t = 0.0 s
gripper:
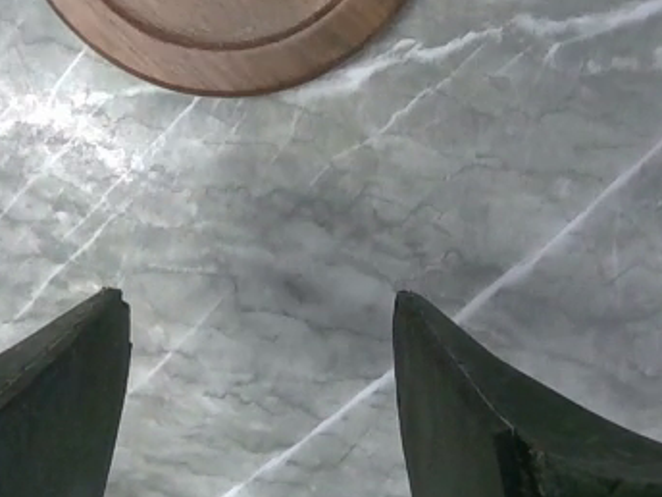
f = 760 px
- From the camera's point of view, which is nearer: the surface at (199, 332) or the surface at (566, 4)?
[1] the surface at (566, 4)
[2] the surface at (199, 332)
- 1
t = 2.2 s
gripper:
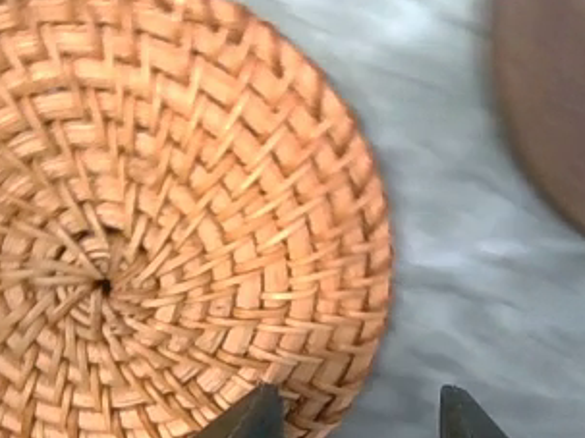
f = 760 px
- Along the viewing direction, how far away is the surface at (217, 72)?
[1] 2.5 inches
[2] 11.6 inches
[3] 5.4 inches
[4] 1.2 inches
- 3
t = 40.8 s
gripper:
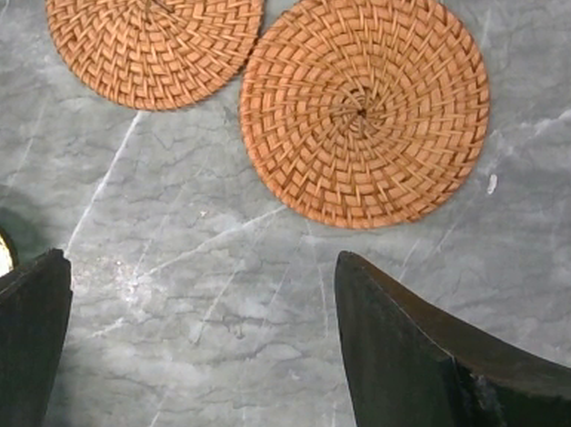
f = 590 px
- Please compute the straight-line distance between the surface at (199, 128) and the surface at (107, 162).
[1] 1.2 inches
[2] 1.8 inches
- 2
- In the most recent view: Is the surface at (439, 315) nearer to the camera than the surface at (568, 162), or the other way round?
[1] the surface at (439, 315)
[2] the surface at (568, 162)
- 1
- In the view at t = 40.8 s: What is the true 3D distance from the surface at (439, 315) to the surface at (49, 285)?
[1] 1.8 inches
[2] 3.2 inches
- 2
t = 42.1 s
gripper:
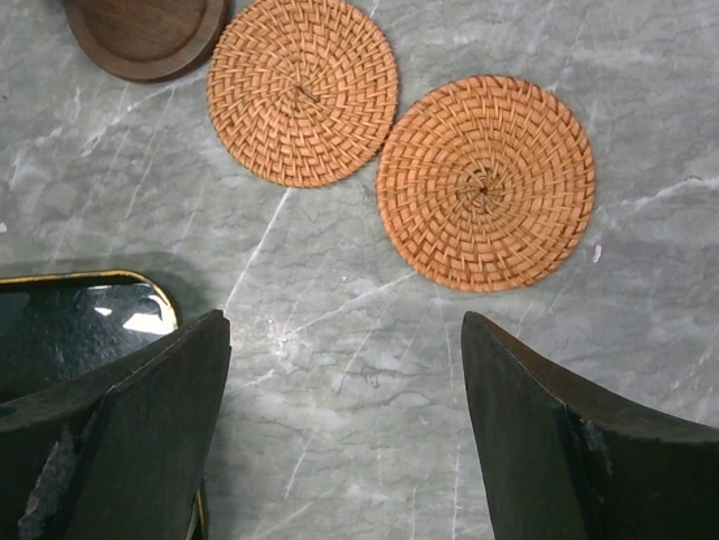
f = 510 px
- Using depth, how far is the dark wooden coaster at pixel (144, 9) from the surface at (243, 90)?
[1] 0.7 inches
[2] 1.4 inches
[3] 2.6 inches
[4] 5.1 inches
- 3
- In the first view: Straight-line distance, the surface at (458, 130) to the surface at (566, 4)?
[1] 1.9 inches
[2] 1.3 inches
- 2
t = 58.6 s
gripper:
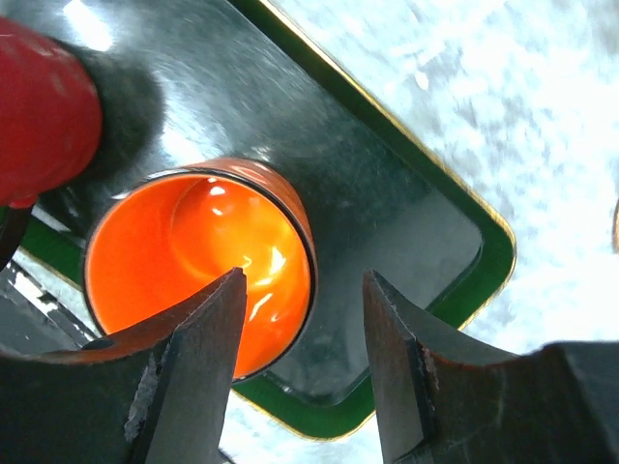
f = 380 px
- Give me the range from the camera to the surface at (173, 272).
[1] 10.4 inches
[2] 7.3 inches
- 2
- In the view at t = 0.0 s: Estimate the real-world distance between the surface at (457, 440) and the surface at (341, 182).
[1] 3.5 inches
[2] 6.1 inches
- 1
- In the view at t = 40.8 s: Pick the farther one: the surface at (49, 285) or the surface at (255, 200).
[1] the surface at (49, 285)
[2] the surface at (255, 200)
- 2
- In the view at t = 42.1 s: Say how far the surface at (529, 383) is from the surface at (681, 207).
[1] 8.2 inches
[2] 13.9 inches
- 1
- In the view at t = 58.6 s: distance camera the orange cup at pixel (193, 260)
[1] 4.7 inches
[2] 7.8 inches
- 2
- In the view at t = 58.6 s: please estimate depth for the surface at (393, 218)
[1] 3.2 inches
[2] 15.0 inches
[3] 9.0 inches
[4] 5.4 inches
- 3
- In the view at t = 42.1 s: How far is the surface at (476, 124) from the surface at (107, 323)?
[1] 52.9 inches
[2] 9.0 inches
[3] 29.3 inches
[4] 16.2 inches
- 2
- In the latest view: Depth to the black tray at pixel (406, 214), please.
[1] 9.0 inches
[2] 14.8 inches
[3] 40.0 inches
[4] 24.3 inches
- 1
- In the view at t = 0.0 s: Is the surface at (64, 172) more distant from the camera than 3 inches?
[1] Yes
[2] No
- 1
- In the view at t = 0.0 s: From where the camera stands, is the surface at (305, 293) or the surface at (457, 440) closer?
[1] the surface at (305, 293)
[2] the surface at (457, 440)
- 2
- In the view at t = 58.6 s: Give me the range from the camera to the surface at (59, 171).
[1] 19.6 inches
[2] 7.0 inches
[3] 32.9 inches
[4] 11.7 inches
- 2
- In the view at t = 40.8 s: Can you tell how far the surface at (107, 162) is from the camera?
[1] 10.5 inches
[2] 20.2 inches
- 1
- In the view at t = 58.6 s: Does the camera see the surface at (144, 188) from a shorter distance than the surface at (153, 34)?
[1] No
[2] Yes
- 2
